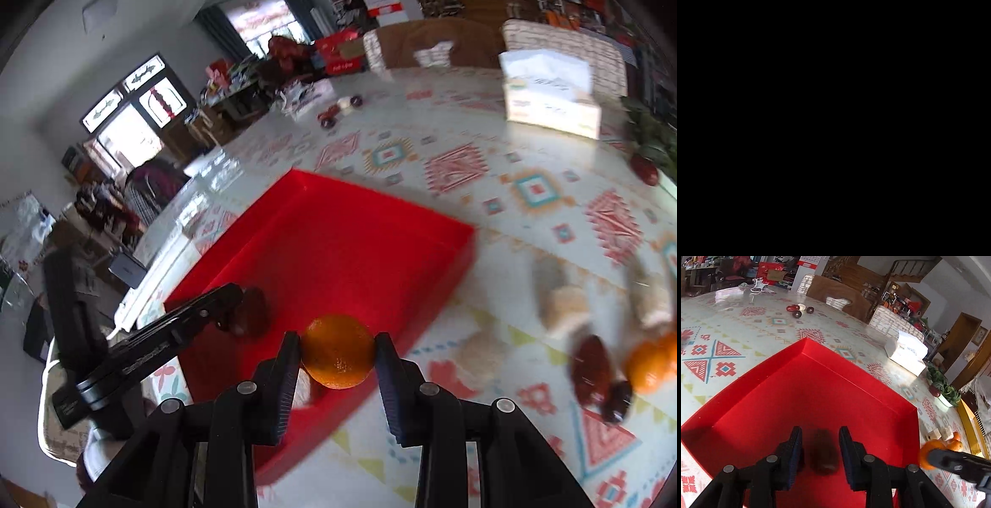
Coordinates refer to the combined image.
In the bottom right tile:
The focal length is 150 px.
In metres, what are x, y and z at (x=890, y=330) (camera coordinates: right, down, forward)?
(0.362, -0.345, 0.886)

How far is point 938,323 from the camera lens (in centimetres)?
365.4

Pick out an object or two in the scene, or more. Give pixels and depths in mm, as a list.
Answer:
- red tray [764, 383]: 174 mm
- brown date [823, 454]: 141 mm

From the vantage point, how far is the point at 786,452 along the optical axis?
0.080 meters

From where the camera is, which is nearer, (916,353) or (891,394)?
(891,394)

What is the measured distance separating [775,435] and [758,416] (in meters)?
0.029

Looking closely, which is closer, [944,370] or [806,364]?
[806,364]

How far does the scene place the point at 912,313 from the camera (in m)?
2.659

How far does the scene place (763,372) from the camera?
167 mm

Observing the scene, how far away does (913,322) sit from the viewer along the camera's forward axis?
248.6 centimetres

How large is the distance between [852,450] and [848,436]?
16 millimetres

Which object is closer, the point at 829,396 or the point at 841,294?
the point at 829,396

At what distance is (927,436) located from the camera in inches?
10.06

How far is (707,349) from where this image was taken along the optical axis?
17.0 centimetres

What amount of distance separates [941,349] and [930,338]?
1.410 ft

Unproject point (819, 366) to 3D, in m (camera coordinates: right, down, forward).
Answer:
(-0.027, -0.027, 0.251)

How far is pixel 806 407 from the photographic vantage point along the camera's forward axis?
0.586 ft

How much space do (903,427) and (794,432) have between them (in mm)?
205
